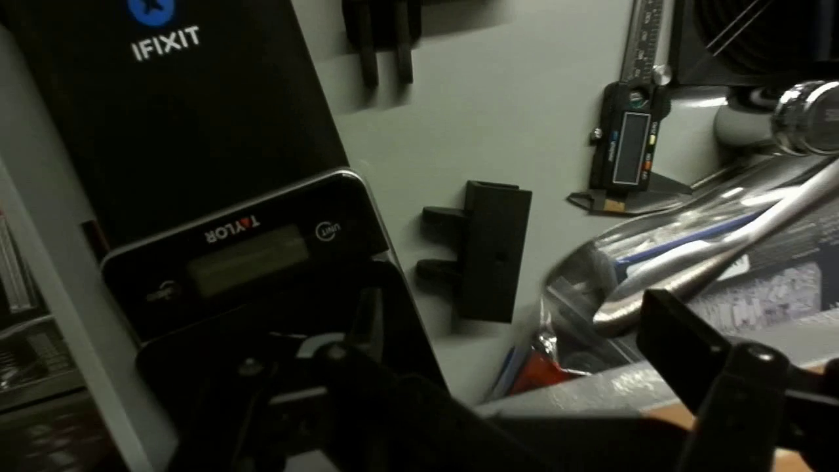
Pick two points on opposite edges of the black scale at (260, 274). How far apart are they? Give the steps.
Actual size: about 15.1 cm
Edges: (139, 370), (402, 273)
Apparent size = sqrt((402 - 139)^2 + (370 - 273)^2) = 280 px
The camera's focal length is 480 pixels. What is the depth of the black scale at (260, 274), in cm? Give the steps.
Depth = focal length * actual size / apparent size = 480 * 15.1 / 280 = 25.9 cm
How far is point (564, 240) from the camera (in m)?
0.300
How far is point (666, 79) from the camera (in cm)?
27.4
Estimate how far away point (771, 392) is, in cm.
9.3
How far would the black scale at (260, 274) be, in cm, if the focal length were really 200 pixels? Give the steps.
Depth = focal length * actual size / apparent size = 200 * 15.1 / 280 = 10.8 cm
